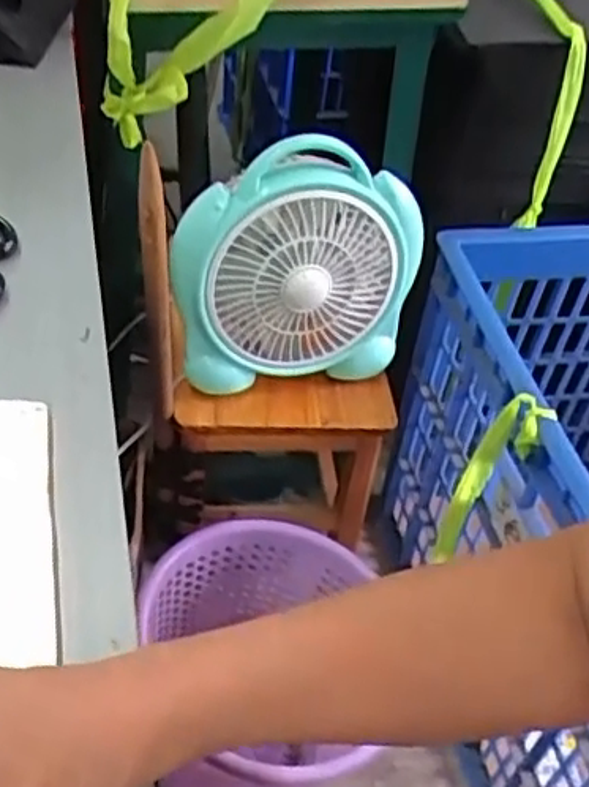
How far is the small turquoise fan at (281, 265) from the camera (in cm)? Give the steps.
Endpoints: (299, 134), (299, 376)
Real span ≈ 23.6 cm
Span in the image = 376 - 134 = 242 px
Focal length ≈ 890 px
Depth = focal length * real span / span in the image = 890 * 23.6 / 242 = 86.8 cm
